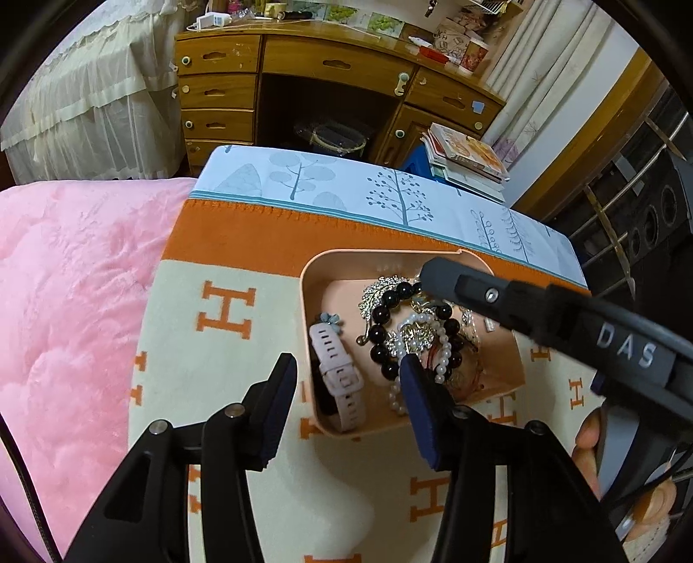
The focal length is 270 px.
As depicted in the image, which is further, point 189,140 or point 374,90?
point 189,140

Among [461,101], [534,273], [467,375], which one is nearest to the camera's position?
[467,375]

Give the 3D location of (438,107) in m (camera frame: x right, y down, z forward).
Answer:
(0.326, -0.650, 0.720)

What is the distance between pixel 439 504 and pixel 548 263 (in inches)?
15.35

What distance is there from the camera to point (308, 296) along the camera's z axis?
0.710 ft

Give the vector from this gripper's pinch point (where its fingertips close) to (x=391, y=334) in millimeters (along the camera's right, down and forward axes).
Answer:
(37, -3, 79)

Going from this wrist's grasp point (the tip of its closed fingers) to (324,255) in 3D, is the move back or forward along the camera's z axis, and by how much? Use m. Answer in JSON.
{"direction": "forward", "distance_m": 0.060}

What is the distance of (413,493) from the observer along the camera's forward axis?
169 mm

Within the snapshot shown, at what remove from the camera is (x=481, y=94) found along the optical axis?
24.86 inches

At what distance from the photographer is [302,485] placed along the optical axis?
158mm

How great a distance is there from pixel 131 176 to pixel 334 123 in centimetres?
99.5

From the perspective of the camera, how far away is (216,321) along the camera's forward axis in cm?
19.4

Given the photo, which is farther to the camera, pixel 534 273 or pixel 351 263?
pixel 534 273

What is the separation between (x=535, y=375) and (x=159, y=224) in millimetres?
576

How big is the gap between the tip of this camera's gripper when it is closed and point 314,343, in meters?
0.035

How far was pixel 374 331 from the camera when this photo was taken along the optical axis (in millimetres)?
202

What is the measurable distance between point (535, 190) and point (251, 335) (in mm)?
992

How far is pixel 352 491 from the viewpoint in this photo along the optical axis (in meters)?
0.162

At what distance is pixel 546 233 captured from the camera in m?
0.385

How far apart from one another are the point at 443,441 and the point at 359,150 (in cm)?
118.8

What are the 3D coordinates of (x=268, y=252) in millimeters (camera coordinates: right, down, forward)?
(-68, -38, 231)

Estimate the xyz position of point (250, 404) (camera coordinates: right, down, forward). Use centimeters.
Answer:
(-3.2, 3.8, 8.2)

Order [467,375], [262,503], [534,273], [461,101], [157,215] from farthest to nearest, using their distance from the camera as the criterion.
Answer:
[461,101] > [157,215] > [534,273] > [467,375] > [262,503]

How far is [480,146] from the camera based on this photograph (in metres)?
0.688

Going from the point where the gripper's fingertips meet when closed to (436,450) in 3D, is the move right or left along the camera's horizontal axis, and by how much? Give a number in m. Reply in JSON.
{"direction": "right", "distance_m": 0.027}

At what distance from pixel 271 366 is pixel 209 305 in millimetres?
72

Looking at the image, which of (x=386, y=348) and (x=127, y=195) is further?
(x=127, y=195)
